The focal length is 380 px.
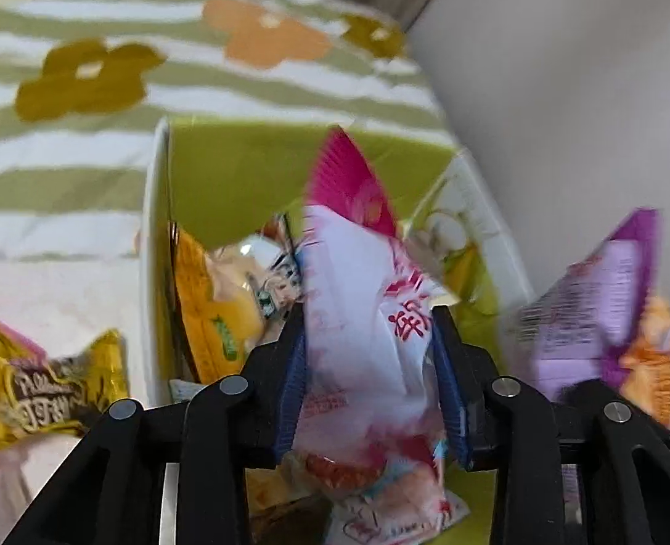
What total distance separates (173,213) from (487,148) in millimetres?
848

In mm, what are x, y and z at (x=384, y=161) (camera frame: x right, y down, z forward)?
(39, -88, 291)

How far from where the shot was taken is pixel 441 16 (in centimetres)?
96.6

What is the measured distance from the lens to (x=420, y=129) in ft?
2.548

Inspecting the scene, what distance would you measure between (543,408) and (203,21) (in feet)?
2.669

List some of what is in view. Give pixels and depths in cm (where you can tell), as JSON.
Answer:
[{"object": "striped floral blanket", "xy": [66, 28]}, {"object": "wall", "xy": [620, 89], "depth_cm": 53.3}, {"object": "orange packet", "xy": [214, 311], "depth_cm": 21.5}, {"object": "chip bag", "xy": [602, 311]}, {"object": "yellow packet", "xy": [53, 385]}]

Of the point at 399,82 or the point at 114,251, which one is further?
the point at 399,82

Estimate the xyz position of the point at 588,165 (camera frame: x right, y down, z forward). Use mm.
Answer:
(521, -207, 631)

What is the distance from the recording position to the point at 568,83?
640 millimetres

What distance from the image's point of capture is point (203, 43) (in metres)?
0.604

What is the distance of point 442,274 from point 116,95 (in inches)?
21.99

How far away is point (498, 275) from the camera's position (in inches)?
10.50

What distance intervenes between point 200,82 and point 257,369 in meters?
0.643

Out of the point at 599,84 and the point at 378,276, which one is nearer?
the point at 378,276

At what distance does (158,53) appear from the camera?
553mm

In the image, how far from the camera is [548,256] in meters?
0.732

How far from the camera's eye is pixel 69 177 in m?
0.423

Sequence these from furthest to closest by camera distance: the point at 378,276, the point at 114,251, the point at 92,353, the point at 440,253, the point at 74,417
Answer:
1. the point at 114,251
2. the point at 440,253
3. the point at 92,353
4. the point at 74,417
5. the point at 378,276
